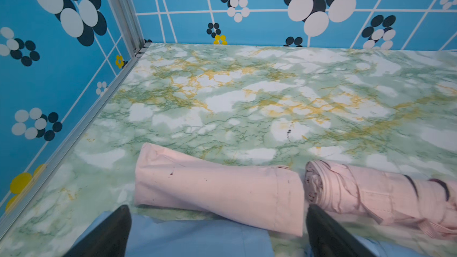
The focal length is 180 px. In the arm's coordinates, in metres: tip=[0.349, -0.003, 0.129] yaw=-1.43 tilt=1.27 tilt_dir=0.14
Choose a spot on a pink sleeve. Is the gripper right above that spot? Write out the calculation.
Pink sleeve: pixel (213, 189)
Going straight down, the gripper lands at: (217, 252)
Gap right in the picture ≈ -0.002 m
Gap up in the picture ≈ 0.047 m
Picture right, in the arm's axes = (cos(yaw), sin(yaw)) = (cos(-1.43), sin(-1.43)) = (0.140, -0.990)
Picture up, in the arm's axes = (-sin(yaw), cos(yaw)) = (0.990, 0.140)
Move = gap right × picture right + gap up × picture up = -0.002 × (0.140, -0.990) + 0.047 × (0.990, 0.140) = (0.046, 0.009) m
New position = tip + move = (0.349, -0.003) + (0.046, 0.009) = (0.395, 0.006) m
Distance to move = √(0.046² + 0.009²) = 0.047 m
Lined up (within 0.02 m)? 0.047 ≥ 0.02, so no
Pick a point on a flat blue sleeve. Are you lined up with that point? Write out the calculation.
Flat blue sleeve: pixel (185, 250)
Going straight down, the gripper lands at: (217, 252)
Gap right in the picture ≈ -0.028 m
Gap up in the picture ≈ 0.001 m
Picture right, in the arm's axes = (cos(yaw), sin(yaw)) = (cos(-1.43), sin(-1.43)) = (0.140, -0.990)
Picture up, in the arm's axes = (-sin(yaw), cos(yaw)) = (0.990, 0.140)
Move = gap right × picture right + gap up × picture up = -0.028 × (0.140, -0.990) + 0.001 × (0.990, 0.140) = (-0.003, 0.028) m
New position = tip + move = (0.349, -0.003) + (-0.003, 0.028) = (0.346, 0.025) m
Distance to move = √((-0.003)² + 0.028²) = 0.028 m
Lined up (within 0.02 m)? 0.028 ≥ 0.02, so no
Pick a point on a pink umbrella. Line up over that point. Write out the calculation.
Pink umbrella: pixel (383, 197)
Going straight down, the gripper lands at: (217, 252)
Gap right in the picture ≈ 0.161 m
Gap up in the picture ≈ 0.037 m
Picture right, in the arm's axes = (cos(yaw), sin(yaw)) = (cos(-1.43), sin(-1.43)) = (0.140, -0.990)
Picture up, in the arm's axes = (-sin(yaw), cos(yaw)) = (0.990, 0.140)
Move = gap right × picture right + gap up × picture up = 0.161 × (0.140, -0.990) + 0.037 × (0.990, 0.140) = (0.059, -0.154) m
New position = tip + move = (0.349, -0.003) + (0.059, -0.154) = (0.408, -0.157) m
Distance to move = √(0.059² + (-0.154)²) = 0.165 m
Lined up already (within 0.02 m)? 0.165 ≥ 0.02, so no
